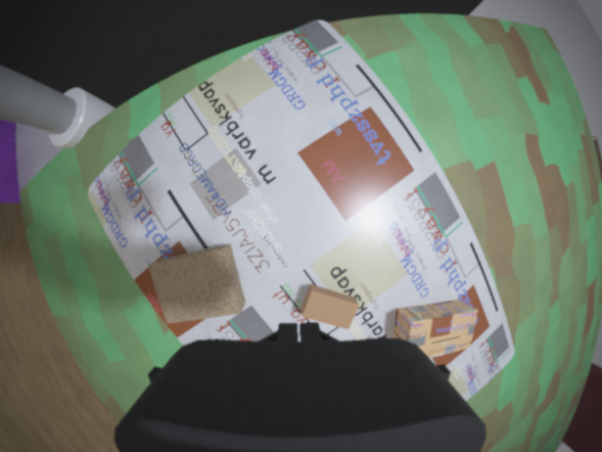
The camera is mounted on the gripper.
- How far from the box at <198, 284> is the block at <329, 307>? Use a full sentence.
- The distance from the block at <329, 307> to the box at <198, 284> is 5.3in.
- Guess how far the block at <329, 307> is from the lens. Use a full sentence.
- The camera is separated from the block at <329, 307> by 10.0in.
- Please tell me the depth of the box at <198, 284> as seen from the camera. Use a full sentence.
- The distance between the lens and the box at <198, 284> is 9.4in.
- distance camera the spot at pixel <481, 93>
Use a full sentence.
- The spot at pixel <481, 93> sits 10.8in from the camera.
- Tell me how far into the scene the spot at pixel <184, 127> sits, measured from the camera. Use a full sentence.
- From the viewpoint of this photo, the spot at pixel <184, 127> is 10.3in away.
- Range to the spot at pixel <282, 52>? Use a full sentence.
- The camera is separated from the spot at pixel <282, 52> by 10.3in.
